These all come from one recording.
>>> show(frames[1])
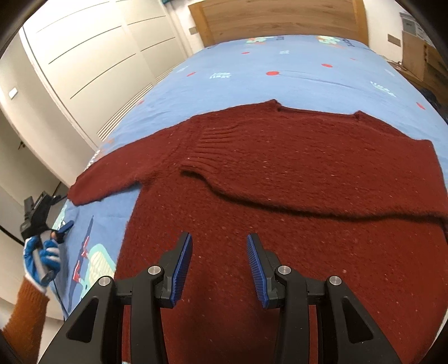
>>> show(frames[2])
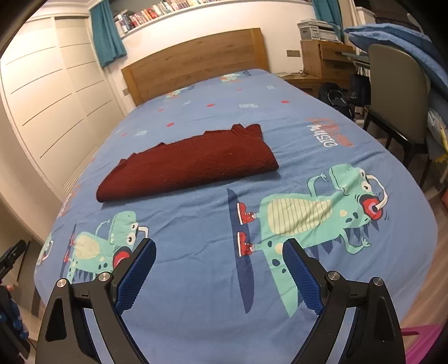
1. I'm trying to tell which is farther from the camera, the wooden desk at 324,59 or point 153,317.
the wooden desk at 324,59
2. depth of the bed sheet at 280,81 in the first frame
372mm
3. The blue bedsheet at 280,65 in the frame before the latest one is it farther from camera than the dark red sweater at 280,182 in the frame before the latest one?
yes
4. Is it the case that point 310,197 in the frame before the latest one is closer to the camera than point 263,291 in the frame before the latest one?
no
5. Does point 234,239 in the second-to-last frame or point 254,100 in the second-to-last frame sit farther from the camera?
point 254,100 in the second-to-last frame
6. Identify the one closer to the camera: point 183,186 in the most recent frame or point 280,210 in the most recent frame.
point 280,210 in the most recent frame
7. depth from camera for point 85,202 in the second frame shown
516mm
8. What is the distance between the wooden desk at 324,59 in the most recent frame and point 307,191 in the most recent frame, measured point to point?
1665mm
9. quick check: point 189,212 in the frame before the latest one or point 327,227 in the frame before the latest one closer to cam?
point 327,227 in the frame before the latest one
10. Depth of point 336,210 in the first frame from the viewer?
152mm
